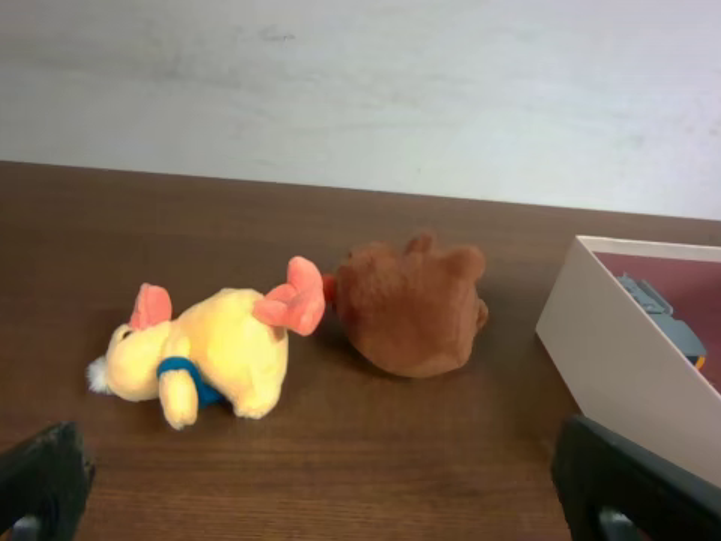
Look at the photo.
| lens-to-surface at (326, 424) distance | 31.0 centimetres |
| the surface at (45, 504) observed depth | 7.8 centimetres |
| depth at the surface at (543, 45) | 56.7 centimetres |
